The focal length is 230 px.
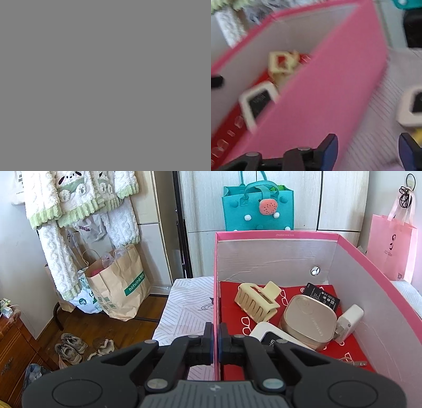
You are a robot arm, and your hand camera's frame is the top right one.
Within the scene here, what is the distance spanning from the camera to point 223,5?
2.962ft

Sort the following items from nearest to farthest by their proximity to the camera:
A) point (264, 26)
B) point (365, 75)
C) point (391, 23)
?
point (365, 75)
point (264, 26)
point (391, 23)

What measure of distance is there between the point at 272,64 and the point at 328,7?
125mm

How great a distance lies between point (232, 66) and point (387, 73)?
241mm

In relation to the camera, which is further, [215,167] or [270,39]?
[270,39]

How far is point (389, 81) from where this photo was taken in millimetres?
309

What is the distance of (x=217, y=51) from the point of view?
156.0 cm

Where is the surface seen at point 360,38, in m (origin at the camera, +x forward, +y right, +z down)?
(0.268, 0.050, -0.055)

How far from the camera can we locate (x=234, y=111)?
363 mm

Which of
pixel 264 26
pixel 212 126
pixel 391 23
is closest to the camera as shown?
pixel 212 126

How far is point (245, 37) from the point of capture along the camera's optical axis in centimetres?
38.3

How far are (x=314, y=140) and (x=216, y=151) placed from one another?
7.30 inches

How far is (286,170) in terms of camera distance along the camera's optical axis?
0.08 metres

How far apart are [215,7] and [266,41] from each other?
2.083 feet

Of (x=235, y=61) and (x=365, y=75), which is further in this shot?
(x=235, y=61)

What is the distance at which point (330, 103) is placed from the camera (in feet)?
0.74

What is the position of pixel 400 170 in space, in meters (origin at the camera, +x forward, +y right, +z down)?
(0.198, 0.075, 0.080)

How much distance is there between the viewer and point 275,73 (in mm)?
358

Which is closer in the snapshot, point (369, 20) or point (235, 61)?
point (369, 20)

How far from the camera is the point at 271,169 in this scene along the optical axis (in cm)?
9.2

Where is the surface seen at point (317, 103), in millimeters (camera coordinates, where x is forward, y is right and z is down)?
(212, 1, 16)

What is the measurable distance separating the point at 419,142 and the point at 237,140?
0.789 feet

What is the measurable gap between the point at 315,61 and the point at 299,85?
29 mm
